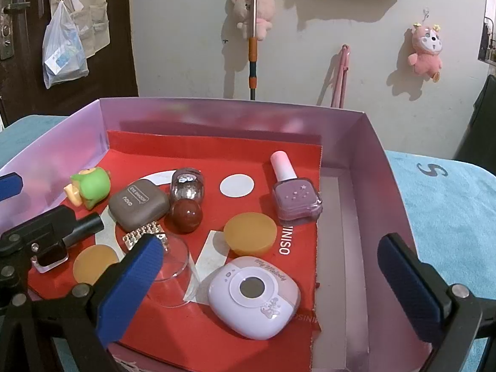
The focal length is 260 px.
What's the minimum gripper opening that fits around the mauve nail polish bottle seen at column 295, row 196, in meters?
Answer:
0.033 m wide.
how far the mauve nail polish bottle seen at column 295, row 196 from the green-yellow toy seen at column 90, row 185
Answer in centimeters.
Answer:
Roughly 18.1 cm.
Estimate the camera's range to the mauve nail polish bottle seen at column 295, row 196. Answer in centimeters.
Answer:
It's roughly 20.1 cm from the lens.
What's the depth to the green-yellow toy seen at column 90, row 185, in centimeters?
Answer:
19.3 cm or so.
